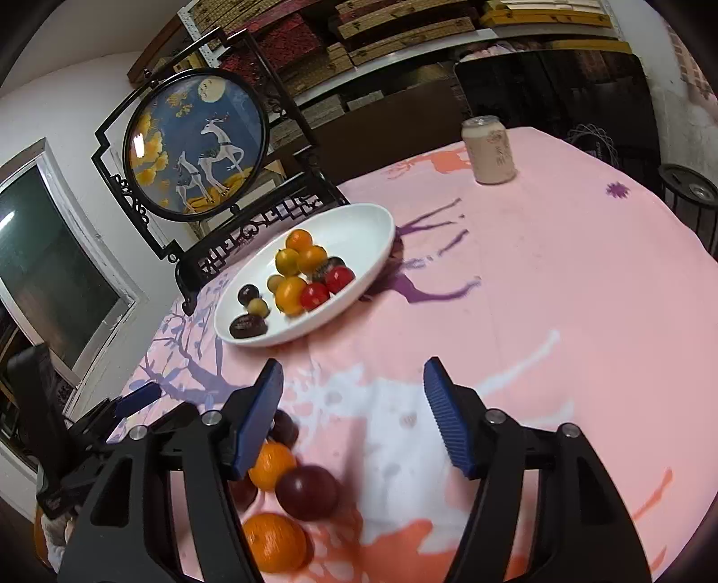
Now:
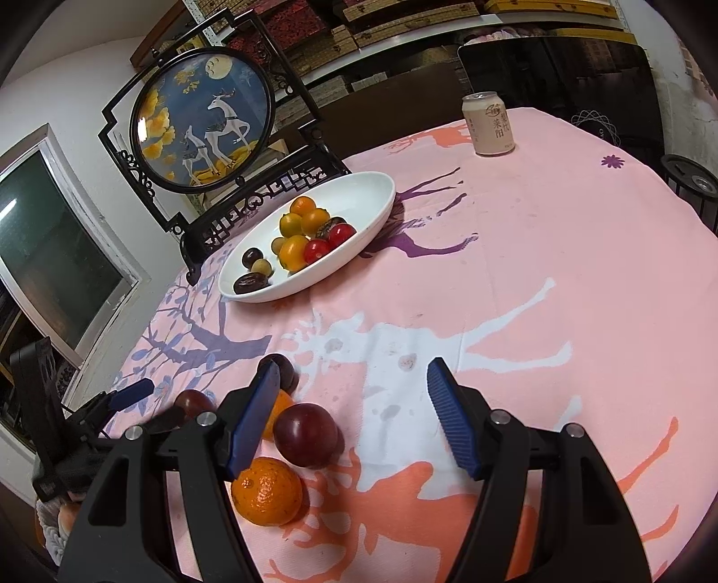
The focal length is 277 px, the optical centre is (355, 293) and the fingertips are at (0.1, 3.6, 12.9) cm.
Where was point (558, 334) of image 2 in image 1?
[560, 391]
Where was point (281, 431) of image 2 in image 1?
[283, 487]
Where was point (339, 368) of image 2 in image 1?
[339, 423]
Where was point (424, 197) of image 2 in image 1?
[424, 232]
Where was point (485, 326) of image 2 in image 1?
[488, 383]
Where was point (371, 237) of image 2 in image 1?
[370, 280]
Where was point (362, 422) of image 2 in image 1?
[363, 479]
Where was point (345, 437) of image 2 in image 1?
[347, 494]
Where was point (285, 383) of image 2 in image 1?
[284, 436]
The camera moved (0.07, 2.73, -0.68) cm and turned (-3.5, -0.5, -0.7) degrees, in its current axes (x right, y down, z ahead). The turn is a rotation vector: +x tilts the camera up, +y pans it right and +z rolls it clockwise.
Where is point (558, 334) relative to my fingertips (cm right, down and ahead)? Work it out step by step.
Match in image 1: (560, 391)
Lens distortion: too large to triangulate
Estimated depth ≈ 13.2 cm
Right of the camera ≈ 12.2 cm
Down from the camera ≈ 2.5 cm
Offset = (right, down, depth) - fingertips = (12.2, 2.5, 13.2) - (0.1, 3.6, 12.9) = (12.1, -1.1, 0.3) cm
Between the fingers? no
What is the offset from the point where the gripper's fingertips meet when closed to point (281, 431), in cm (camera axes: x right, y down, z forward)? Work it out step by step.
Match in image 1: (283, 487)
Lens distortion: too large to triangulate
Estimated depth ≈ 13.9 cm
Right of the camera ≈ -4.2 cm
Down from the camera ≈ 7.9 cm
Offset = (right, down, depth) - fingertips = (-4.2, 7.9, 13.9) - (0.1, 3.6, 12.9) = (-4.3, 4.3, 1.0) cm
Between the fingers? no
